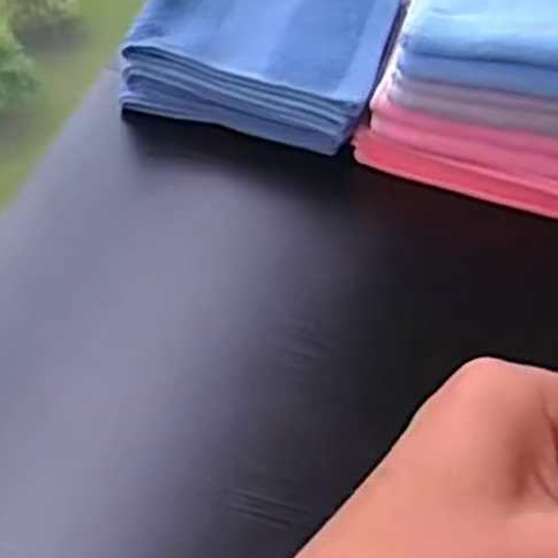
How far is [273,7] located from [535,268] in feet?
0.992

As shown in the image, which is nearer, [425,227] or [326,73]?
[326,73]

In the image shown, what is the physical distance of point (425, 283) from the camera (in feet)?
2.805

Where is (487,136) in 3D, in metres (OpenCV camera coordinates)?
(0.146, -0.100, 0.639)

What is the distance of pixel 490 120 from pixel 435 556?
0.457m

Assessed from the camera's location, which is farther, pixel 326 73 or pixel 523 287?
pixel 523 287

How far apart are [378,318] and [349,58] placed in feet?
1.039

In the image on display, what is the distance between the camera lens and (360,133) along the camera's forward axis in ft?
2.175

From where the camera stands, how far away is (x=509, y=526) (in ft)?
0.739

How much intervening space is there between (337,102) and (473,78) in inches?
3.75

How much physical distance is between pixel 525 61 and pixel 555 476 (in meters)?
0.394

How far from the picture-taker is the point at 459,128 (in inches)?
25.22

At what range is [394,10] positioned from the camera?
696 mm

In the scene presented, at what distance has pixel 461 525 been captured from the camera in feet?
0.737

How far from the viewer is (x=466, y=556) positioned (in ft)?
0.725

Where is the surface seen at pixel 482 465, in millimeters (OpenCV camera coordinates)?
(52, 48, 235)

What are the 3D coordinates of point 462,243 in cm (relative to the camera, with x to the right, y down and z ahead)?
(16.2, -3.1, 80.5)

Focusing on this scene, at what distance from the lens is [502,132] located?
2.075 ft

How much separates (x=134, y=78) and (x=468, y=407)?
492 millimetres

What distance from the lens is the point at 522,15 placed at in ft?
1.946
